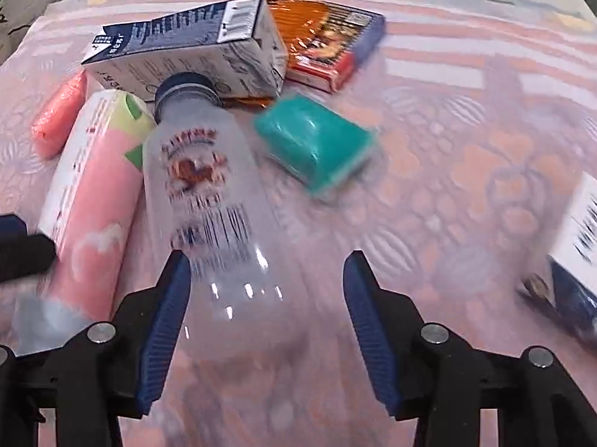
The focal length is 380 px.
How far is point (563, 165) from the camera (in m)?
0.173
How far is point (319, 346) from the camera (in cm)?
14.6
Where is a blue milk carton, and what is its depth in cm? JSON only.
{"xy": [186, 50], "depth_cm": 20.3}
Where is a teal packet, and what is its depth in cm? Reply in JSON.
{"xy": [314, 142], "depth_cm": 18.4}
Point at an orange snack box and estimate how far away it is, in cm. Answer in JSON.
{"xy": [332, 38], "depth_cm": 25.2}
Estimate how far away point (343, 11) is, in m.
0.275
